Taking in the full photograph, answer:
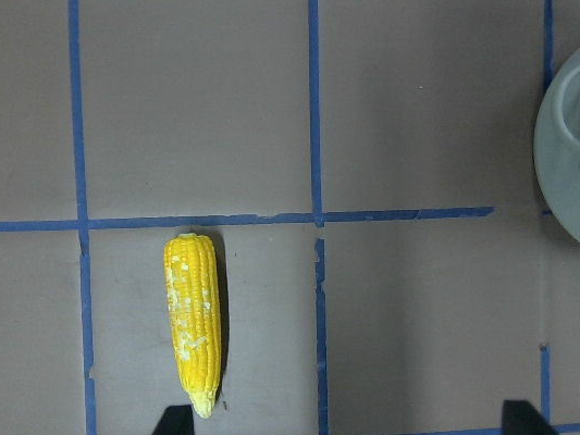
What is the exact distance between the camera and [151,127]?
519 mm

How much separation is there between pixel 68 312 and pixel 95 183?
0.447ft

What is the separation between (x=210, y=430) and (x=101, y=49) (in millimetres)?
407

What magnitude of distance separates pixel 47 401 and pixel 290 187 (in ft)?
1.102

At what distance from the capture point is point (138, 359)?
0.525 m

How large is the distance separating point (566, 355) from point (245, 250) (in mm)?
364

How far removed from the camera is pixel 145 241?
0.522 m

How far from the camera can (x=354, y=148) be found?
523mm

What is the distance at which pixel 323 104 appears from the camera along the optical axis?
1.709 feet

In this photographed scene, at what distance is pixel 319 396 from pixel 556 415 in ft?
0.855

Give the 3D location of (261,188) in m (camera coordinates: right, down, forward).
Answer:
(-0.029, -0.030, 0.523)

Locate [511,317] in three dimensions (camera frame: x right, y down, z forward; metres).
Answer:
(0.238, 0.107, 0.529)

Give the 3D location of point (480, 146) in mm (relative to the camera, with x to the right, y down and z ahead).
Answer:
(200, -75, 525)

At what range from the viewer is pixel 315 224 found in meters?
0.524

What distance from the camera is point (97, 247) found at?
1.710 feet

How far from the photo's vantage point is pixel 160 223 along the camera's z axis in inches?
20.52

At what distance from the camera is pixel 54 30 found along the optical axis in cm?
51.4

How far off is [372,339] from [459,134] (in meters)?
0.235
